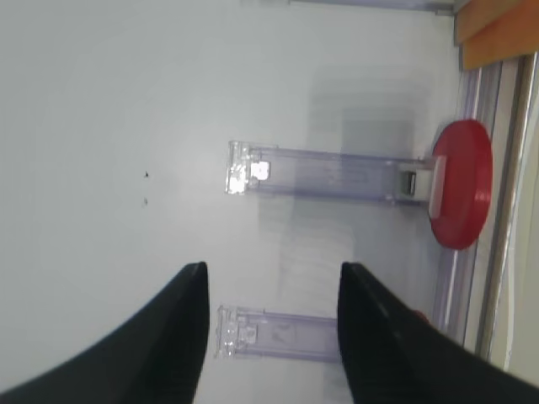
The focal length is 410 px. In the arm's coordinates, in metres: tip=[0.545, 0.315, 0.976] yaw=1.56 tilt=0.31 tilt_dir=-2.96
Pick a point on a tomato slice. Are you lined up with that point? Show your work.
Tomato slice: pixel (461, 183)
Where the gripper would land: (285, 202)
Gap right in the picture ~ 0.107 m
Gap up in the picture ~ 0.019 m
Picture right, in the arm's axes = (cos(yaw), sin(yaw)) = (cos(1.56), sin(1.56)) = (0.011, 1.000)
Picture up, in the arm's axes = (-sin(yaw), cos(yaw)) = (-1.000, 0.011)
Move = gap right * picture right + gap up * picture up = 0.107 * (0.011, 1.000) + 0.019 * (-1.000, 0.011) = (-0.018, 0.107) m
Target = tip + move = (0.545, 0.315) + (-0.018, 0.107) = (0.527, 0.422) m
Length of the move = sqrt((-0.018)**2 + 0.107**2) = 0.109 m
Lined up (within 0.02 m)? 0.109 >= 0.02, so no
